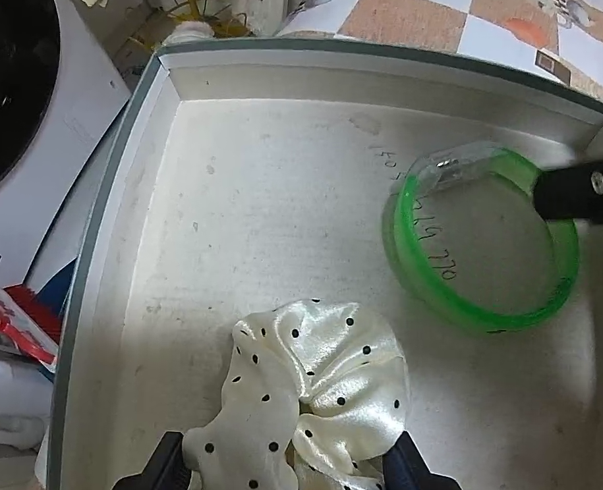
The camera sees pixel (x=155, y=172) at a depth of 6.7 in.
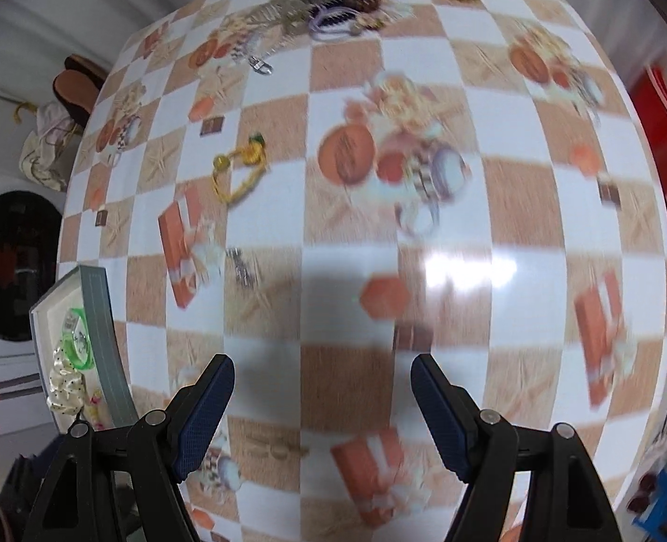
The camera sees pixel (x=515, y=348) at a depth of 6.3 in.
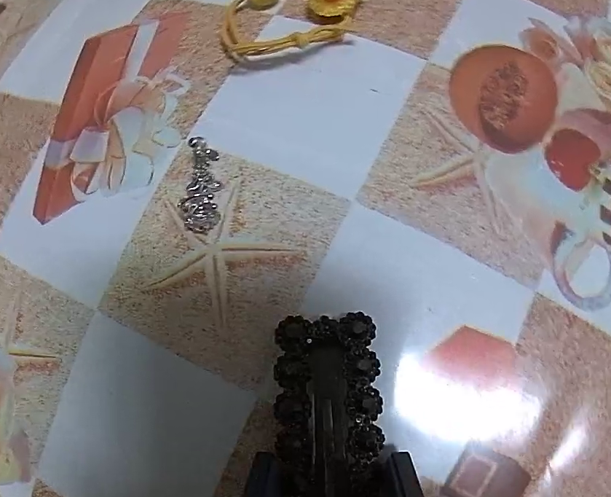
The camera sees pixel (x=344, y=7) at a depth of 6.2 in.
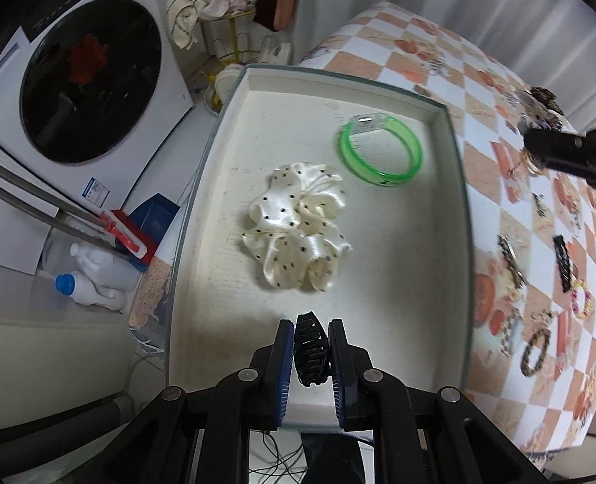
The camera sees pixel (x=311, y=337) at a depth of 4.3 in.
